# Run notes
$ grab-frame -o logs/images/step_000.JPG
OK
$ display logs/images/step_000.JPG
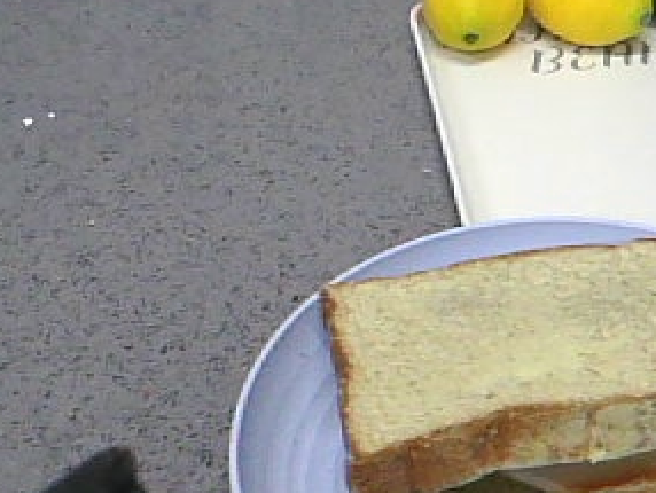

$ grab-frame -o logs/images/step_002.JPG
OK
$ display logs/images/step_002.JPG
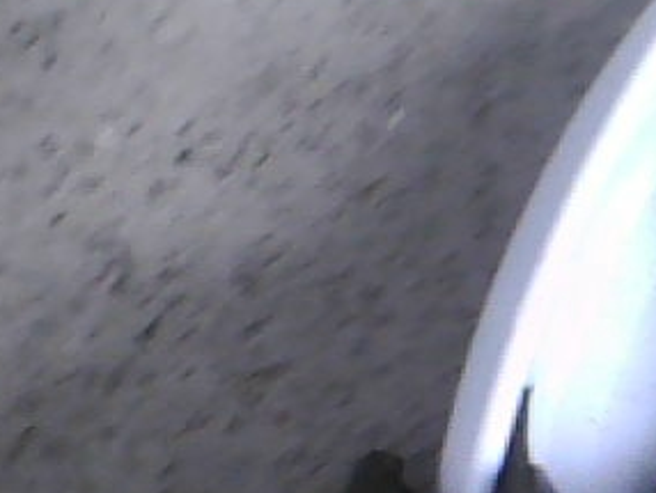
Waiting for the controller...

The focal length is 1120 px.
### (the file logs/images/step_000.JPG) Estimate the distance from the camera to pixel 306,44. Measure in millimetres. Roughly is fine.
Around 657 mm.

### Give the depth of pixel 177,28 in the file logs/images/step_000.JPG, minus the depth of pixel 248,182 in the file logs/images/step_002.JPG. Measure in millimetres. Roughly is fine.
494 mm.

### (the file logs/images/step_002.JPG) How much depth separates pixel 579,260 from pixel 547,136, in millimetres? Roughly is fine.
Around 65 mm.

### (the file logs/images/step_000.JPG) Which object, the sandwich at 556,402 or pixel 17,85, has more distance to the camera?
Pixel 17,85.

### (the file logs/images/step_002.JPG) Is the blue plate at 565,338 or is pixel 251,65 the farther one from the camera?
Pixel 251,65.

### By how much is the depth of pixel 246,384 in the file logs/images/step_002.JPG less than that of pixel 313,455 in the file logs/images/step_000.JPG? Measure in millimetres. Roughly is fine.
193 mm.

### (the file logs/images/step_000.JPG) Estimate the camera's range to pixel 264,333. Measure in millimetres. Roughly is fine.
Around 453 mm.

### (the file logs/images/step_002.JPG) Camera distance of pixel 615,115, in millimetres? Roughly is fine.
Around 118 mm.

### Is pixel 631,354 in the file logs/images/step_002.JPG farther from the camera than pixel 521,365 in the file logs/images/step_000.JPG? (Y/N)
N.

